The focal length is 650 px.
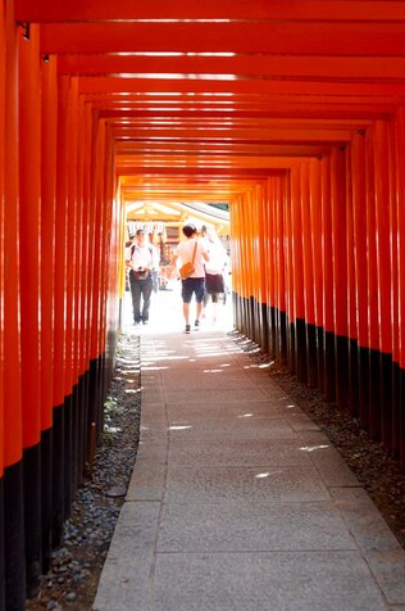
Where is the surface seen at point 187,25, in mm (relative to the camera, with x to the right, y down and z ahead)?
(-73, -1380, 3155)

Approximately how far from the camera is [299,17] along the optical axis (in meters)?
2.81

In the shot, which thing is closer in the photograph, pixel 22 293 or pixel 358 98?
pixel 22 293

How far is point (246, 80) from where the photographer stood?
3798mm

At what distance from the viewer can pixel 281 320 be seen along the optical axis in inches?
352

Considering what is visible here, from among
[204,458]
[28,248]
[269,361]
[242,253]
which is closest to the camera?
[28,248]

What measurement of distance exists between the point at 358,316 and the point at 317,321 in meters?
1.36

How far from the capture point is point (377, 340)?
5116mm

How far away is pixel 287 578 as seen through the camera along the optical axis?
3088 millimetres

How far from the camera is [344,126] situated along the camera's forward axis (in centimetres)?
515

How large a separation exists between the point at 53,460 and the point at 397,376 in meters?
2.47

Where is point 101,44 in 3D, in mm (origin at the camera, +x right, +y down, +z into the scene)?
(-507, -1314, 3233)

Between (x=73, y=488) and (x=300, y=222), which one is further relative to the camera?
(x=300, y=222)

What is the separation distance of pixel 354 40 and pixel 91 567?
296cm

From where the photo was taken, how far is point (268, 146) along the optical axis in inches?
245

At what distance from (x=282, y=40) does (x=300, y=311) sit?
189 inches

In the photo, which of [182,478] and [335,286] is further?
[335,286]

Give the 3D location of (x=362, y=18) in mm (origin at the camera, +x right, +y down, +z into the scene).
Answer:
(696, -1250, 2787)

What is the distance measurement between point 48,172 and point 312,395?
4.55 metres

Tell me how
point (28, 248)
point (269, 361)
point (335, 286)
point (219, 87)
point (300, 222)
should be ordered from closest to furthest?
point (28, 248) < point (219, 87) < point (335, 286) < point (300, 222) < point (269, 361)

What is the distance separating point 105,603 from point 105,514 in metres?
1.12

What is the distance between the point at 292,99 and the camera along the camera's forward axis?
4237 mm

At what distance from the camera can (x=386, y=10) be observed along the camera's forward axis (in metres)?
2.81
